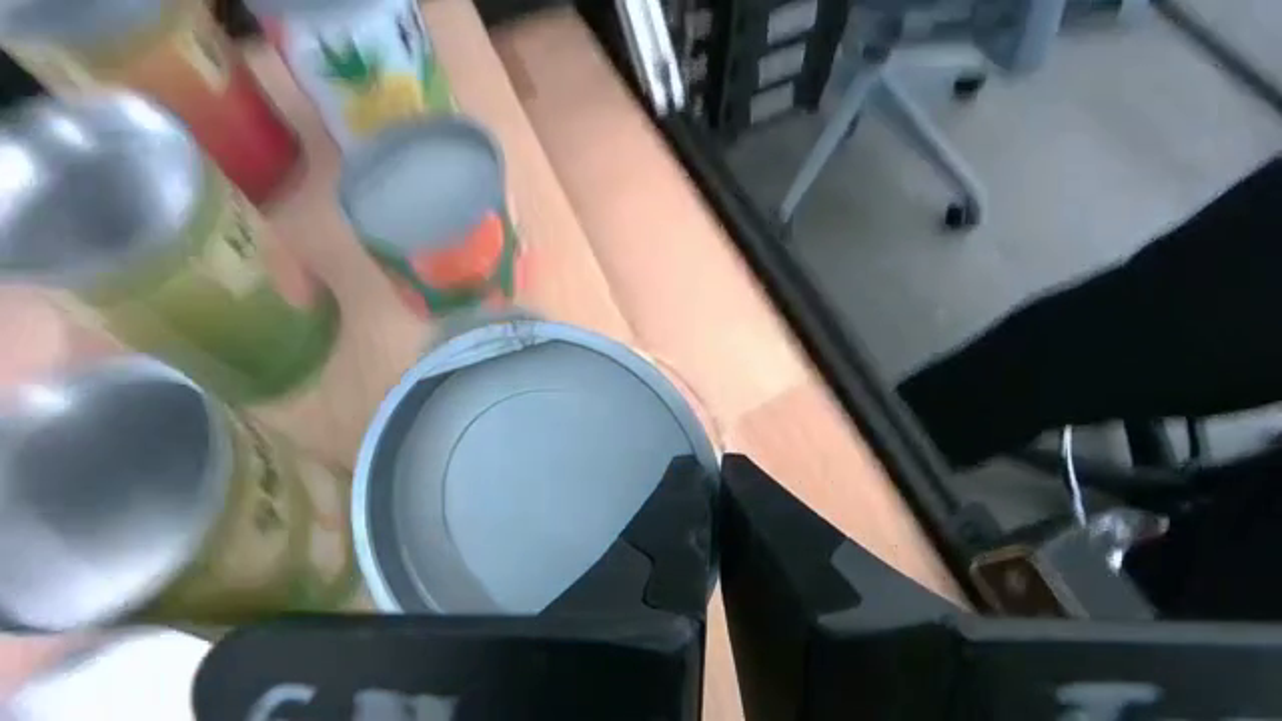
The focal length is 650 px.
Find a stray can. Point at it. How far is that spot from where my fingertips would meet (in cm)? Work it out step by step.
Where the fingertips would meet: at (707, 480), depth ≈ 11.0 cm
Stray can: at (421, 179), depth ≈ 23.9 cm
Ahead = object depth - fingertip depth = 23.9 - 11.0 = 12.9 cm
Right of the fingertips ≈ -9.3 cm
Down from the fingertips ≈ -8.8 cm
Straight-line distance = √(ahead² + right² + down²) = √(12.9² + (-9.3)² + (-8.8)²) = 18.2 cm
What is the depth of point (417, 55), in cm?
27.0
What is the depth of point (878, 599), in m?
0.06
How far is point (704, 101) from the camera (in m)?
0.55
